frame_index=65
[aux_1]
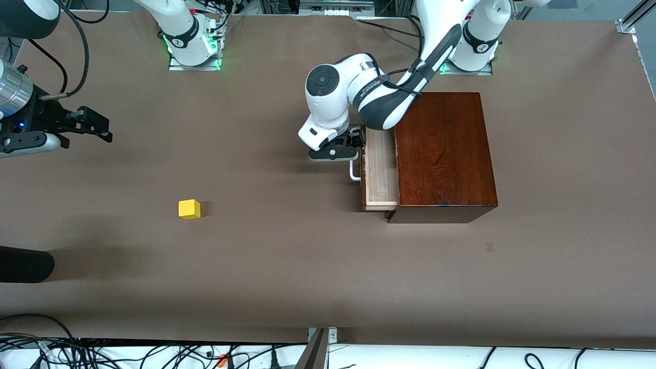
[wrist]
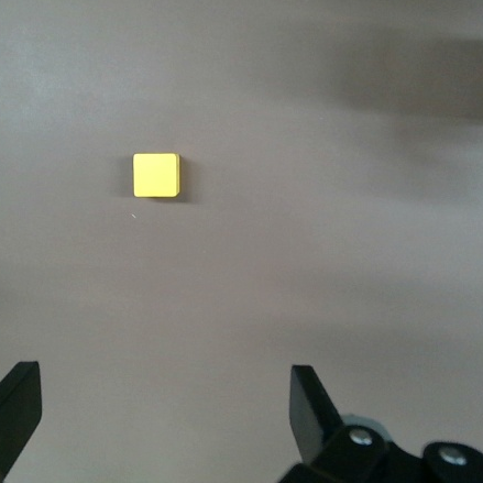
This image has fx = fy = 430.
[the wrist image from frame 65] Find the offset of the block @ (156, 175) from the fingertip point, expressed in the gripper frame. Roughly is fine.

left: 33 mm; up: 73 mm; forward: 336 mm

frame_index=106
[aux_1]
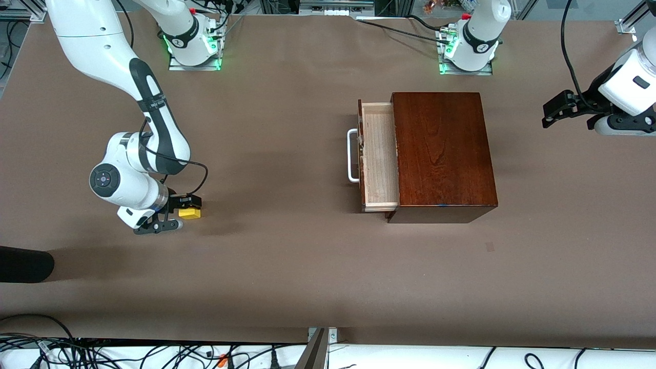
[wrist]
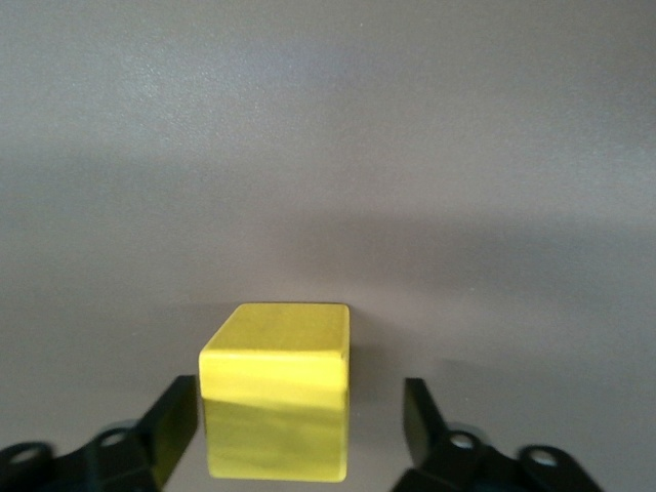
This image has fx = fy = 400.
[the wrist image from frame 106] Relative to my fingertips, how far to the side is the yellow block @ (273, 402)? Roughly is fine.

left: 8 mm

